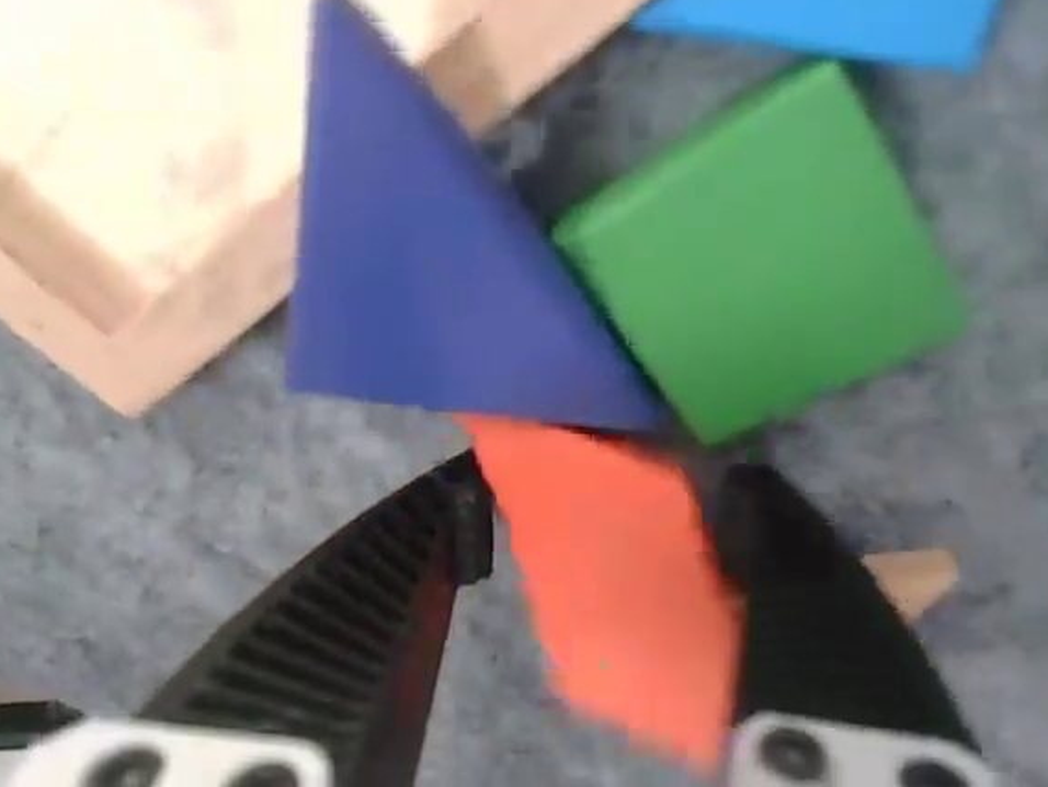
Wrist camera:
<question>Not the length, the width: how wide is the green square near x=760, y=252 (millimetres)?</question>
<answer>34 mm</answer>
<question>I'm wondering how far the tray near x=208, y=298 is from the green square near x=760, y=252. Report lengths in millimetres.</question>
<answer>65 mm</answer>
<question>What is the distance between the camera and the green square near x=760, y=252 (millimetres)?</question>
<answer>91 mm</answer>
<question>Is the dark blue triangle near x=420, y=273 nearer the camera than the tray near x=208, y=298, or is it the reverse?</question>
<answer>The dark blue triangle</answer>
